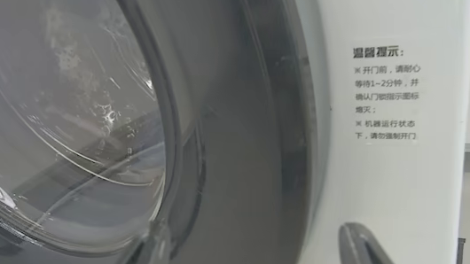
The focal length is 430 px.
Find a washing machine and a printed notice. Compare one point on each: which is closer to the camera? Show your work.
Washing machine: pixel (7, 81), depth ≈ 35.8 cm
Printed notice: pixel (385, 66), depth ≈ 18.7 cm
Comparison: 18.7 < 35.8
Closer: printed notice
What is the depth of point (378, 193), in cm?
22.3
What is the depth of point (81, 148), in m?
0.369
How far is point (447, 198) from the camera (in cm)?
21.0
